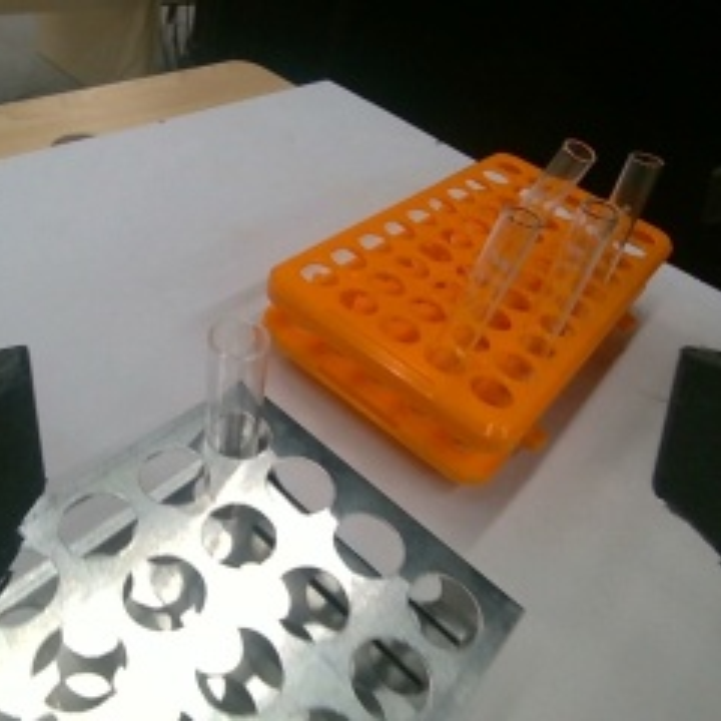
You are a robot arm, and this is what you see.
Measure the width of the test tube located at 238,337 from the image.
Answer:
About 1.4 centimeters, judging by the image.
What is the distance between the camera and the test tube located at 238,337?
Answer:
That's 15.8 centimeters.
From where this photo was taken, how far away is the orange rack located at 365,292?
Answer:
It's roughly 28.7 centimeters from the lens.
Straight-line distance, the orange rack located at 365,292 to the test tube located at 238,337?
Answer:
I'd say 14.0 centimeters.
